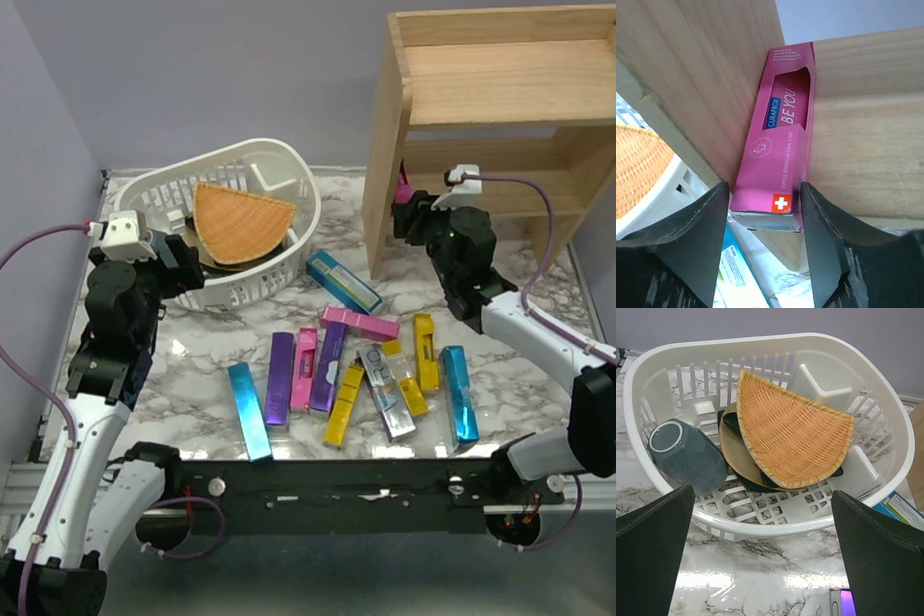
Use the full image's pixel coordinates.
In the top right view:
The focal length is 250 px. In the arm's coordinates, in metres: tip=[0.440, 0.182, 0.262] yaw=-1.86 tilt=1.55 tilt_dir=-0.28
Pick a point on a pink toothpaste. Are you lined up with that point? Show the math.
Pink toothpaste: at (782, 128)
Going straight down, the gripper lands at: (763, 188)
Error right in the picture ≈ 0.015 m
Error up in the picture ≈ 0.038 m
Picture right, in the arm's axes = (cos(yaw), sin(yaw)) = (cos(-1.86), sin(-1.86)) = (-0.285, -0.958)
Picture up, in the arm's axes = (-sin(yaw), cos(yaw)) = (0.958, -0.285)
Move = error right × picture right + error up × picture up = 0.015 × (-0.285, -0.958) + 0.038 × (0.958, -0.285) = (0.032, -0.025) m
Goal = tip + move = (0.440, 0.182) + (0.032, -0.025) = (0.472, 0.157) m
Length of the move = √(0.032² + (-0.025)²) = 0.041 m
Lined up (within 0.02 m)? 0.041 ≥ 0.02, so no
